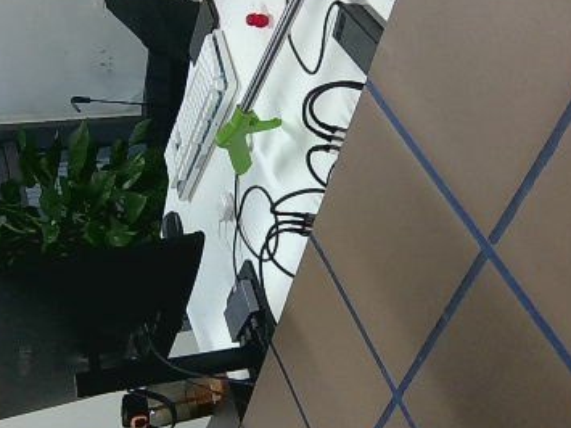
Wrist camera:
In this picture, how far from the camera is pixel 451,171?
A) 187 cm
B) 68 cm
C) 113 cm
D) 312 cm
B)
From the camera, how far is pixel 176,292?
A) 56 cm
B) 264 cm
C) 122 cm
D) 26 cm
C)
How far into the scene is pixel 346,385, counting from the camera?
A) 190 cm
B) 91 cm
C) 394 cm
D) 821 cm
B)
How far does the camera sit from pixel 287,174?
A) 196 cm
B) 41 cm
C) 70 cm
D) 117 cm
D)
distance camera pixel 319,119
A) 101 cm
B) 66 cm
C) 154 cm
A)
What's the camera depth reading for pixel 145,338?
A) 129 cm
B) 581 cm
C) 274 cm
D) 1232 cm
A)
